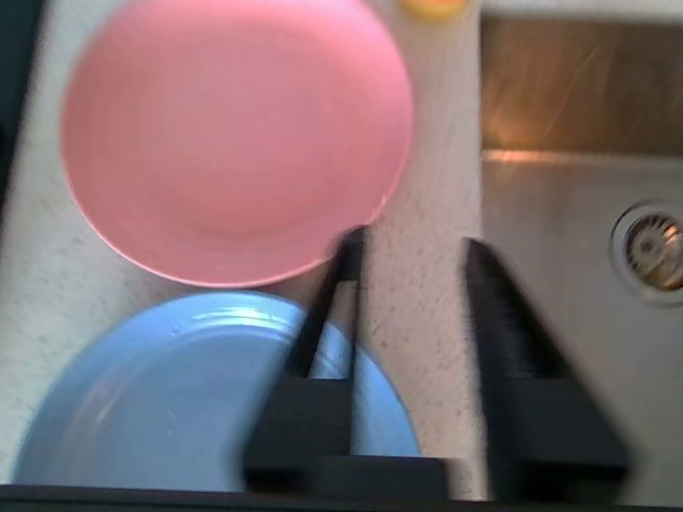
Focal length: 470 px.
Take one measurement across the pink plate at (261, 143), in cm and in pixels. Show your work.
Actual span ≈ 18.7 cm
Edge pixels: (62, 143), (409, 143)
Apparent span = 409 - 62 = 347 px
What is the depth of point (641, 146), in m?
0.489
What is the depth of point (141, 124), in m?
0.273
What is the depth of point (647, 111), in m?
0.435
